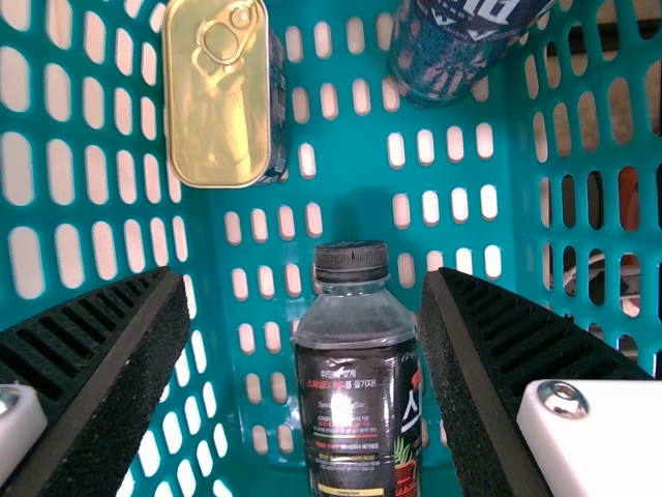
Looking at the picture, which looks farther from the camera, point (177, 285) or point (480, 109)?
point (480, 109)

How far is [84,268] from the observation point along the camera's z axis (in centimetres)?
16.7

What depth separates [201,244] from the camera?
0.250 metres

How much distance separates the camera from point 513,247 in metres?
0.250

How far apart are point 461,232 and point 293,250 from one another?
0.107m

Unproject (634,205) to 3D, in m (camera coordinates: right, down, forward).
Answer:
(0.119, -0.014, 0.156)

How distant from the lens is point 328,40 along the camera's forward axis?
0.245 m

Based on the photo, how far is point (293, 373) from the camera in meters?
0.271

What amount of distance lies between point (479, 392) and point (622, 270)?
13.1 cm

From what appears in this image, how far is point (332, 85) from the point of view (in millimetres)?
248

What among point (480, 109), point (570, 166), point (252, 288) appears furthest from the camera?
point (252, 288)

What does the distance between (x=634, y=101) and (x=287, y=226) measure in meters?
0.184

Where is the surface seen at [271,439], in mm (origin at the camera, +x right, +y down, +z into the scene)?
(-41, 136, 278)

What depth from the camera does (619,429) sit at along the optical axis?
2.34 inches

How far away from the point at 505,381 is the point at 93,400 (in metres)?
0.075

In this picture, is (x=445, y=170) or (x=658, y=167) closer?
(x=658, y=167)

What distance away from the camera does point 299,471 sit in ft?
0.897
